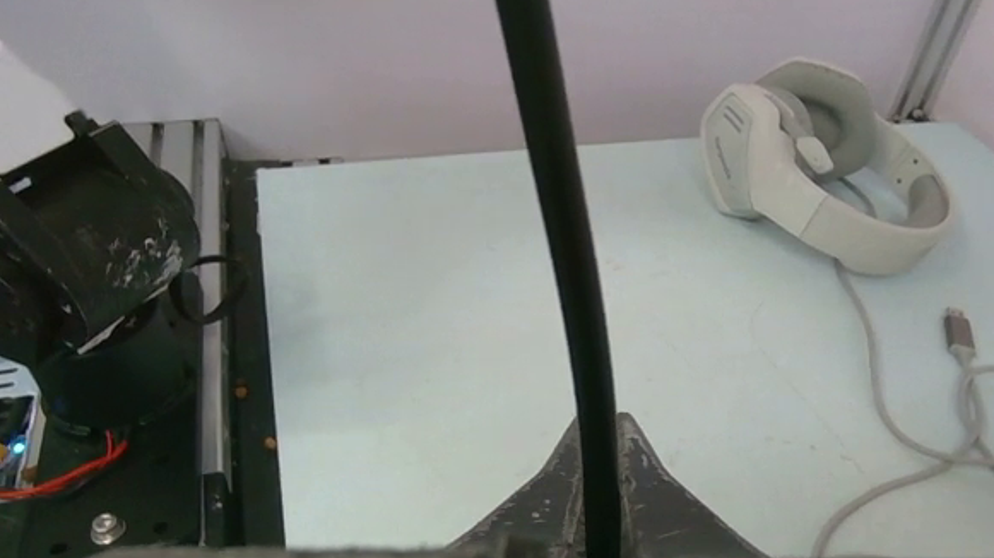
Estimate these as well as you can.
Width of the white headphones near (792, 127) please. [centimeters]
21 centimeters
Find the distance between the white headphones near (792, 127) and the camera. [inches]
It's 21 inches away.
